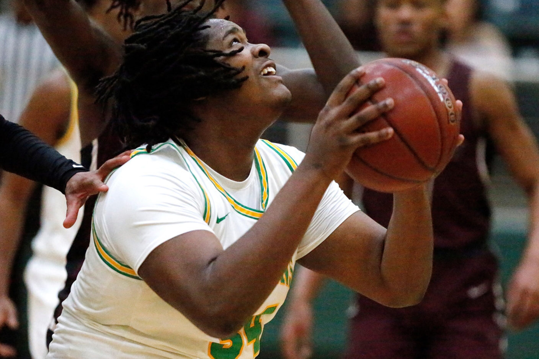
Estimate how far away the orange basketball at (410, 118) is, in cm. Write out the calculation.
Opposite edges: (391, 57), (391, 192)
Physical size ≈ 34.8 cm
Apparent size = 192 − 57 = 135 px
Focal length ≈ 1870 px
Distance = focal length × physical size ÷ apparent size = 1870 × 34.8 ÷ 135 = 482.0 cm
